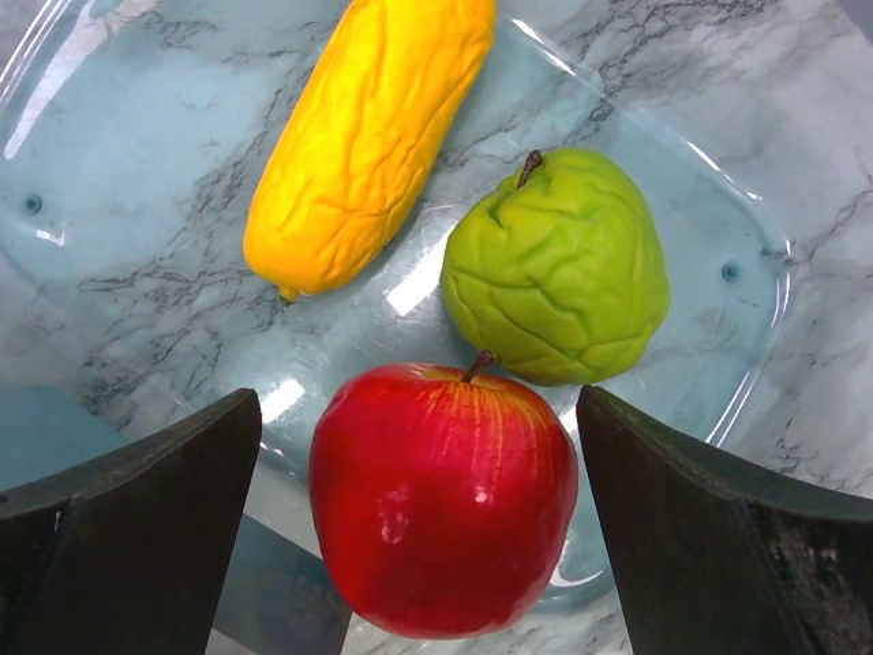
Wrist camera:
What's the grasp width for the wrinkled green fruit at pixel (557, 266) (cm)? A rough figure will do. Reply in plain English.
My estimate is 6 cm.
What is the depth value of the wrinkled green fruit at pixel (557, 266) (cm)? A rough figure will do. Reply in plain English.
It's roughly 14 cm from the lens.
Measure the wrinkled green fruit at pixel (557, 266) to the long yellow fruit at pixel (368, 137), straight line. Use cm. A rough figure will do. Reply in plain English.
The distance is about 7 cm.
Distance of the blue tray at pixel (123, 205) from the lens (cm)? A rough figure will do. Reply in plain English.
Close to 20 cm.
Based on this photo, what's the distance between the red apple at pixel (444, 498) and the blue tray at pixel (123, 205) (cm)? A rough figure will do. Reply in plain English.
Around 17 cm.
